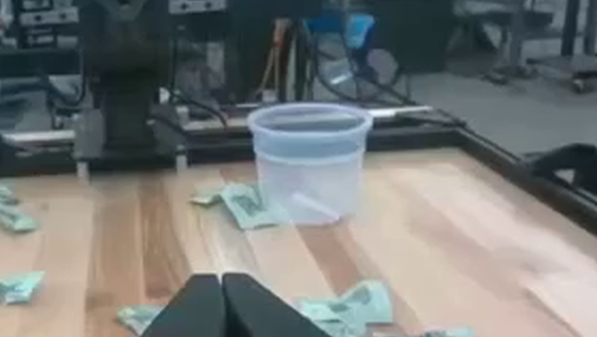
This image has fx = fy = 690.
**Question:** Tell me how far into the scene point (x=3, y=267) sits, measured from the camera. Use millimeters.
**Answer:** About 513 mm

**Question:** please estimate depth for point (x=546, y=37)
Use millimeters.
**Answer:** About 4312 mm

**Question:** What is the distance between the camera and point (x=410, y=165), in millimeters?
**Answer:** About 768 mm

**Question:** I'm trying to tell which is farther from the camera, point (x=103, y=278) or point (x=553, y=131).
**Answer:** Point (x=553, y=131)

